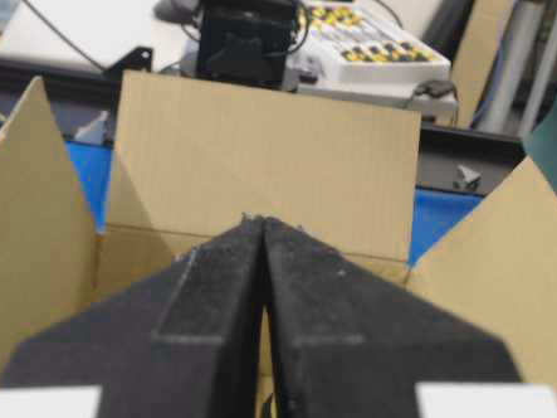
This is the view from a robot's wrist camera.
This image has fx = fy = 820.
### The surface at (x=143, y=345) is how far from the surface at (x=200, y=316) in centimetres? Format: JSON
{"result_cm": 0.7}

### Say which is nearer to the lens: the surface at (x=366, y=406) or the surface at (x=181, y=286). Format: JSON
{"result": "surface at (x=366, y=406)"}

### Depth of the surface at (x=150, y=296) from the viewer in centimetres? Format: JSON
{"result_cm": 11.0}

### Find the distance between the surface at (x=150, y=296) and the surface at (x=159, y=336). Give it in centimetres. Format: JSON
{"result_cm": 1.8}

